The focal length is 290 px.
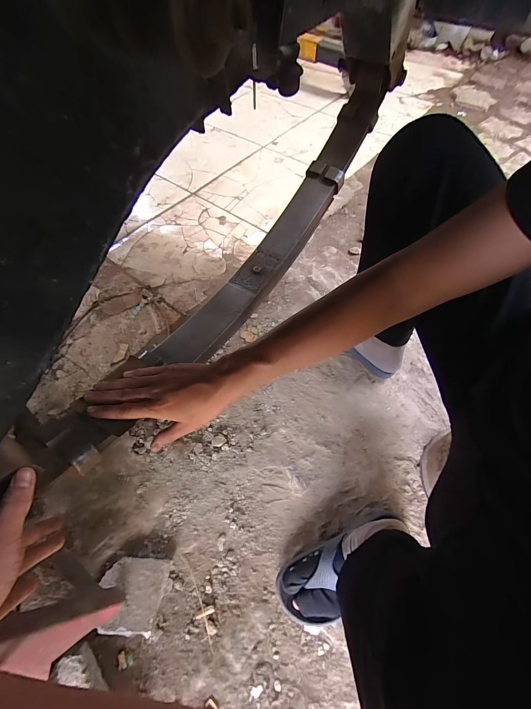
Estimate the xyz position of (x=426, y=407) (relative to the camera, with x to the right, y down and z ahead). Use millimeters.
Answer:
(371, 122, 657)

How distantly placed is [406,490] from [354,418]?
169 millimetres

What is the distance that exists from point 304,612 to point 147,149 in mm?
635

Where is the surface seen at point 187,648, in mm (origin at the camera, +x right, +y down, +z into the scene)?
(-130, 488, 474)

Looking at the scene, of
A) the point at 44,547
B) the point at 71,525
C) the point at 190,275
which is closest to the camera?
the point at 44,547

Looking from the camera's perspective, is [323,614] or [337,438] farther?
[337,438]

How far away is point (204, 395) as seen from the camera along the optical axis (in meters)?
0.342

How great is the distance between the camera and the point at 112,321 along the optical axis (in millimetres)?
764

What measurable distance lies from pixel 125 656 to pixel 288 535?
12.63 inches

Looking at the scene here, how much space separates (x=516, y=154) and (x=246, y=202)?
102.4cm

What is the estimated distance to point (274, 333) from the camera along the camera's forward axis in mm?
344

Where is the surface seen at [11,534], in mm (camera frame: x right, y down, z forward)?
(-190, 134, 214)

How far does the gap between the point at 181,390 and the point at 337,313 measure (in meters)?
0.203

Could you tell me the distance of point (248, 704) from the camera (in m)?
0.444

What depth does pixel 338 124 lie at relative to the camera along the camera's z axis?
22.56 inches

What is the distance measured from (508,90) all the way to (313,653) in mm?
2197

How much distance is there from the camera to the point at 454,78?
4.611 feet

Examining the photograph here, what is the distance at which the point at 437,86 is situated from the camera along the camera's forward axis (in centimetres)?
138.1

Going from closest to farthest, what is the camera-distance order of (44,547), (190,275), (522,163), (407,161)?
(44,547), (407,161), (190,275), (522,163)

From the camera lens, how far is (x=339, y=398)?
662 mm

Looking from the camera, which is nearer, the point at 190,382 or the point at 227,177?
the point at 190,382

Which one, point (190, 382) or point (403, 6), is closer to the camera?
point (190, 382)

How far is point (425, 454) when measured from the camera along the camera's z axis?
60.6 centimetres
